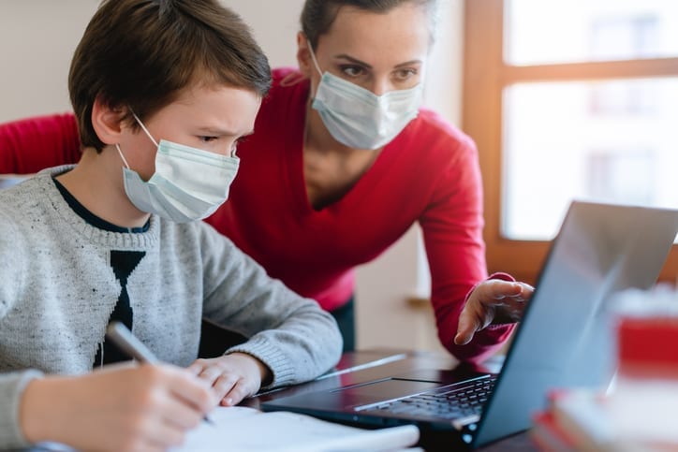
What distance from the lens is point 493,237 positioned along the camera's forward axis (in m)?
2.24

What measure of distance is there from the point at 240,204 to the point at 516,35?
1.16 m

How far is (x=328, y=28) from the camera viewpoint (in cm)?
126

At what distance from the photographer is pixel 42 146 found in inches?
52.3

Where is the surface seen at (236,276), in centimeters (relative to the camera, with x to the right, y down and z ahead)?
(-15, 7, 119)

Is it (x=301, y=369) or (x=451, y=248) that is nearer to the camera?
(x=301, y=369)

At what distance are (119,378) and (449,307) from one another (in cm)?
80

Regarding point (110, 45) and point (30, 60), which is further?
point (30, 60)

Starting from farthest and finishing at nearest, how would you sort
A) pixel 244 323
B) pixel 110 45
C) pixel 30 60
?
pixel 30 60 > pixel 244 323 > pixel 110 45

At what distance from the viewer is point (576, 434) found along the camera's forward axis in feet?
1.69

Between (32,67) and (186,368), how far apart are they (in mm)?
1480

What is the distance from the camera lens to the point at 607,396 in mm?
554

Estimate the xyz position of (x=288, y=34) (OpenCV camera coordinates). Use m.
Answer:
(-0.13, -0.50, 2.10)

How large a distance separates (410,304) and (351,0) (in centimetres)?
111

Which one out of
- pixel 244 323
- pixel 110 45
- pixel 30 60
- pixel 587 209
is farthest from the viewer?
pixel 30 60

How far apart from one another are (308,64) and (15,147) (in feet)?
1.65

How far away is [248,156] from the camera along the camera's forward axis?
1388 mm

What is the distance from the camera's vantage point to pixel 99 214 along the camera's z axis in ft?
3.34

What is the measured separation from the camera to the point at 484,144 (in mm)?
2227

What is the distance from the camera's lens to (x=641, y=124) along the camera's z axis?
2.15 metres

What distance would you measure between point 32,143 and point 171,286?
42cm

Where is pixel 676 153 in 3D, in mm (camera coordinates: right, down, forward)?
(891, -190, 2123)

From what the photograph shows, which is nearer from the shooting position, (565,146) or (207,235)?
(207,235)
